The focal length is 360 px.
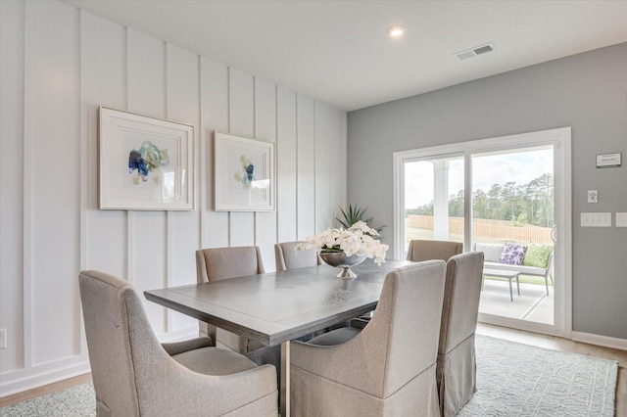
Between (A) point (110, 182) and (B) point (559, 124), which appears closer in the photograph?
(A) point (110, 182)

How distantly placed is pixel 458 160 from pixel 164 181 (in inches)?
125

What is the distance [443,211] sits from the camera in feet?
14.0

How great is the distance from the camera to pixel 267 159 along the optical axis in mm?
3969

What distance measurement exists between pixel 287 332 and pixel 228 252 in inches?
53.7

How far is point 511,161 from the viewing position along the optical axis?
3.75 metres

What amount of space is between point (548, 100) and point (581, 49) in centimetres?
48

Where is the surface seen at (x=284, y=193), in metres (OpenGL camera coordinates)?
(-0.34, 0.18, -4.21)

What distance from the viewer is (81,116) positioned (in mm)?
2629

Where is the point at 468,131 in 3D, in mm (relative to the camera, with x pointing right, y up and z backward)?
(1733, 858, -3992)

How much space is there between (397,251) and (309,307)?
326cm

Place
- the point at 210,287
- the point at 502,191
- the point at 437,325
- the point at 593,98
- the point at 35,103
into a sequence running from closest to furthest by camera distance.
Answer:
the point at 437,325 < the point at 210,287 < the point at 35,103 < the point at 593,98 < the point at 502,191

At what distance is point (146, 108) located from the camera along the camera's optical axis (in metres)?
2.98

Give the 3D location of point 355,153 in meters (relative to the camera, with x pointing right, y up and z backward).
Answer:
(0.59, 0.78, -5.07)

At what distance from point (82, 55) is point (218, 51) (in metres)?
1.09

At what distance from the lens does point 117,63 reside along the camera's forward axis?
281 cm

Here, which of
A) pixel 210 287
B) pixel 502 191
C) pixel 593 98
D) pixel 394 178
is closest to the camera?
pixel 210 287

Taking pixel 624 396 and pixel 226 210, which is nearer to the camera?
pixel 624 396

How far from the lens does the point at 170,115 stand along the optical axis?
3.15m

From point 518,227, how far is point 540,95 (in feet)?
4.35

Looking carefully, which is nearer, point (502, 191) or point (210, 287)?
point (210, 287)

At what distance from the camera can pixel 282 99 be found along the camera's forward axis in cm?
419

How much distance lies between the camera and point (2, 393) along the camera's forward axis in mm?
2246
